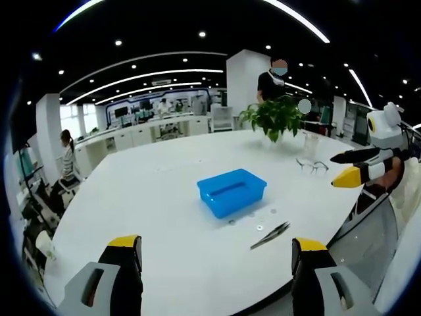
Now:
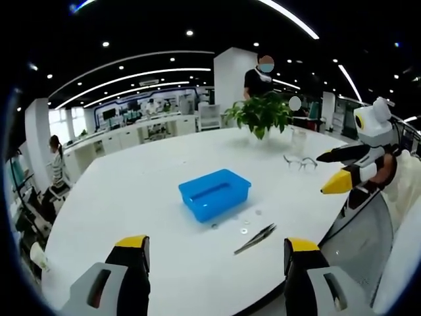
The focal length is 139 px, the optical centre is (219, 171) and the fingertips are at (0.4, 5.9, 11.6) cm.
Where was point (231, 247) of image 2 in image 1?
[246, 242]
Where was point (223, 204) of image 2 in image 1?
[241, 201]
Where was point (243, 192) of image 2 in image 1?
[259, 191]
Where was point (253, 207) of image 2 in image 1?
[268, 206]
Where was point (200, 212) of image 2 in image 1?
[218, 209]
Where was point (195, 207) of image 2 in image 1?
[213, 203]
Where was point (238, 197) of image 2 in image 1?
[254, 195]
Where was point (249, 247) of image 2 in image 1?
[264, 243]
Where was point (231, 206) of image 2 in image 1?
[247, 204]
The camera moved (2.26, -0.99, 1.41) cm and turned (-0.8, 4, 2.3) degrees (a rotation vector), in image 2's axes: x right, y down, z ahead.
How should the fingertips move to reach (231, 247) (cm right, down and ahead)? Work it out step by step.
In image 1: (246, 242)
Lens distortion: too large to triangulate
Depth: about 25.7 cm
Right of the camera: about 2.5 cm
Down from the camera: about 15.6 cm
From the fingertips = (right, down, depth) - fingertips = (2.5, 15.6, 25.7) - (0.4, 5.9, 11.6) = (2.1, 9.7, 14.1) cm
Would the fingertips close on that exact spot? no
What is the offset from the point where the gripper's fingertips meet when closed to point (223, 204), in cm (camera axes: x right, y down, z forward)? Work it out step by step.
In image 1: (241, 201)
Lens distortion: small
Corrected for the turn = (241, 201) rotated by (0.8, -4, -2.3) degrees = (232, 198)
Parallax in x = 232 - 223 = 9 px, too small to triangulate
Depth: about 33.6 cm
Right of the camera: about 1.2 cm
Down from the camera: about 8.1 cm
From the fingertips = (right, down, depth) - fingertips = (1.2, 8.1, 33.6) - (0.4, 5.9, 11.6) = (0.8, 2.2, 22.0) cm
Would the fingertips close on that exact spot? no
